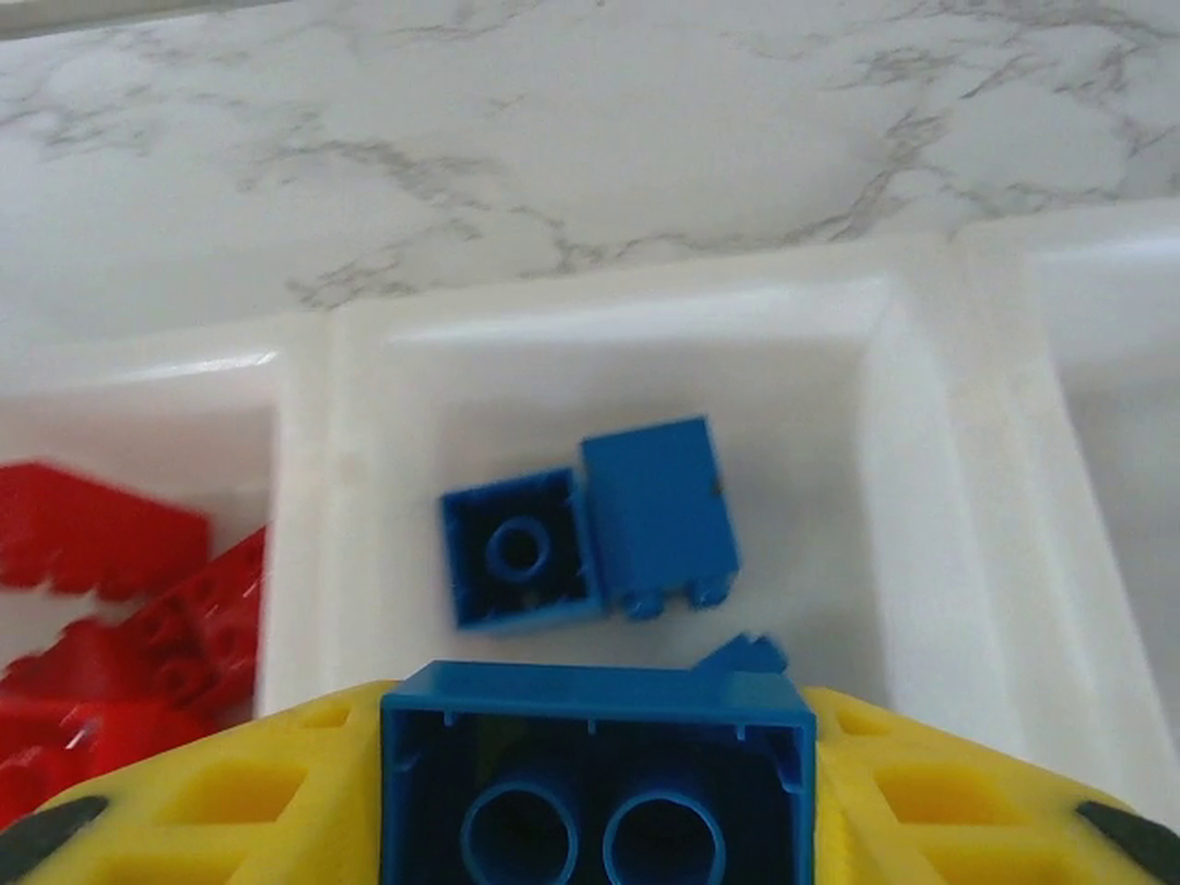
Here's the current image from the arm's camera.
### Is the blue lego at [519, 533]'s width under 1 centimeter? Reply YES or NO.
NO

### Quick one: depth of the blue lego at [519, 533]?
16.6 centimeters

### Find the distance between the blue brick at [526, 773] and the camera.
8.2 centimeters

